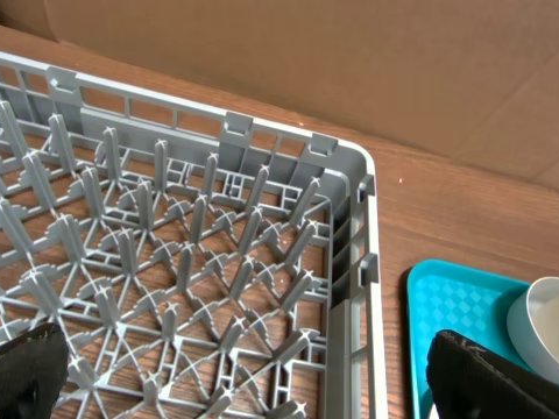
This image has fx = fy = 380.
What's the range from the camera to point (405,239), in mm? 503 mm
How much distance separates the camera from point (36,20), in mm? 551 mm
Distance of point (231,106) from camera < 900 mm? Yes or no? Yes
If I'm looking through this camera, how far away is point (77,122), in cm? 42.4 cm
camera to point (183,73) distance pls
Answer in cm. 57.7 cm
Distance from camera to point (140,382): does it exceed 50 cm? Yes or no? No
